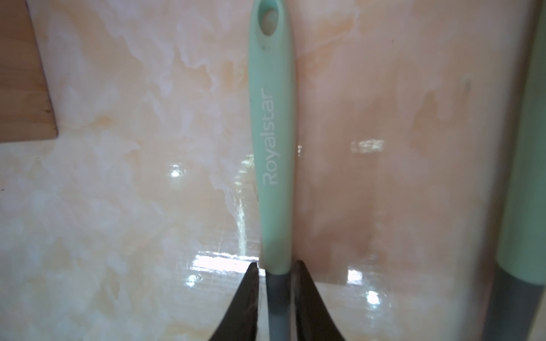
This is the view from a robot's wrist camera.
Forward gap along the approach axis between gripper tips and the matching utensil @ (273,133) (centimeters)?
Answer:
Approximately 1.1 cm
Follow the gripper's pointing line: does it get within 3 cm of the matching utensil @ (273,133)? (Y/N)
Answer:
N
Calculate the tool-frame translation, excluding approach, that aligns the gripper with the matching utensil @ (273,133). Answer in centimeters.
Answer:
Left by 0.1 cm, then up by 6.4 cm
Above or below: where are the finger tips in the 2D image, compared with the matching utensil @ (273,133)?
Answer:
Below
